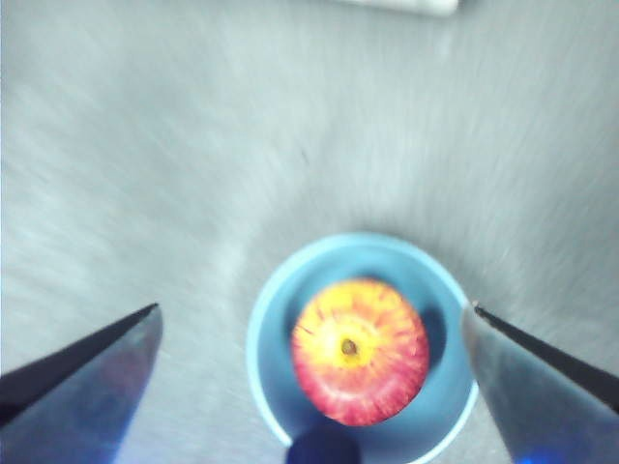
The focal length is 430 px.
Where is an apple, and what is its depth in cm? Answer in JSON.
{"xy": [360, 347], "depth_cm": 22.0}
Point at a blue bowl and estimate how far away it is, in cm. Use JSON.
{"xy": [411, 437], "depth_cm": 22.8}
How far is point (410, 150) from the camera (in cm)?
31.0
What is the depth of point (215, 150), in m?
0.334
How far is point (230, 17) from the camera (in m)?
0.360
